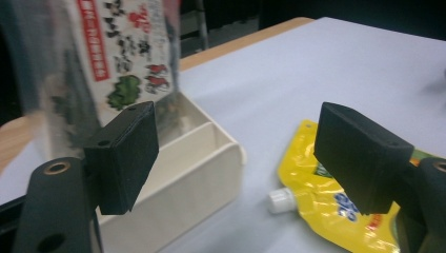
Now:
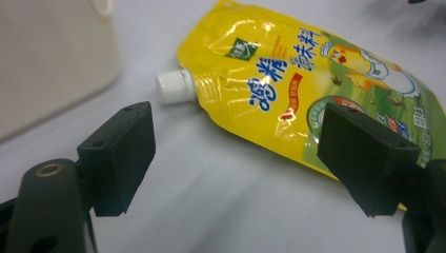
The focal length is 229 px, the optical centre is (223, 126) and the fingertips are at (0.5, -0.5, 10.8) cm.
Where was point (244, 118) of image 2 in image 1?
[336, 227]
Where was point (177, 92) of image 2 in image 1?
[283, 204]
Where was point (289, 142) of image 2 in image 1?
[379, 251]
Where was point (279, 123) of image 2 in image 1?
[366, 233]
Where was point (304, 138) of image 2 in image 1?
[392, 247]
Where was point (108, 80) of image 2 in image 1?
[233, 196]
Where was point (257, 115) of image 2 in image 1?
[346, 224]
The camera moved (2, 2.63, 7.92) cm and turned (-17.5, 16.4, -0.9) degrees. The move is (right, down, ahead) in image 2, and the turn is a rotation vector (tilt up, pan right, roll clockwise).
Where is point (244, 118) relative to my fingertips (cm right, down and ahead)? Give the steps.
Match in image 1: (336, 227)
Lens distortion: small
Without the rotation = (336, 227) rotated by (17.5, -16.4, 0.9) degrees = (256, 147)
Parallax in y = 147 - 118 = 29 px
Pixels from centre = 147 - 126 = 21 px
Depth = (focal length * move down - pixels from centre * move ahead) / parallax = (229 * 2.63 - 21 * 7.92) / 29 = (602.27 - 166.32) / 29 = 435.95 / 29 = 15.0 cm
Right of the camera = (x - centre x) * depth / focal length = (244 - 223) * 15.0 / 229 = 1.4 cm
Down from the camera = (y - centre y) * depth / focal length = (118 - 126) * 15.0 / 229 = -0.5 cm
From the fingertips = (right, down, depth) - fingertips = (1.4, -0.5, 15.0) - (0.5, -0.5, 10.8) = (0.9, 0.0, 4.2) cm
Is that point where the fingertips would close? no
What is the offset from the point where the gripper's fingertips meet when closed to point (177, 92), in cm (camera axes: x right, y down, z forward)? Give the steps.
Match in image 1: (283, 204)
Lens distortion: small
Without the rotation = (283, 204) rotated by (17.5, -16.4, 0.9) degrees = (214, 130)
Parallax in y = 130 - 92 = 38 px
Pixels from centre = 130 - 126 = 4 px
Depth = (focal length * move down - pixels from centre * move ahead) / parallax = (229 * 2.63 - 4 * 7.92) / 38 = (602.27 - 31.68) / 38 = 570.59 / 38 = 15.0 cm
Right of the camera = (x - centre x) * depth / focal length = (177 - 223) * 15.0 / 229 = -3.0 cm
Down from the camera = (y - centre y) * depth / focal length = (92 - 126) * 15.0 / 229 = -2.2 cm
From the fingertips = (right, down, depth) - fingertips = (-3.0, -2.2, 15.0) - (0.5, -0.5, 10.8) = (-3.5, -1.7, 4.2) cm
Is that point where the fingertips would close? no
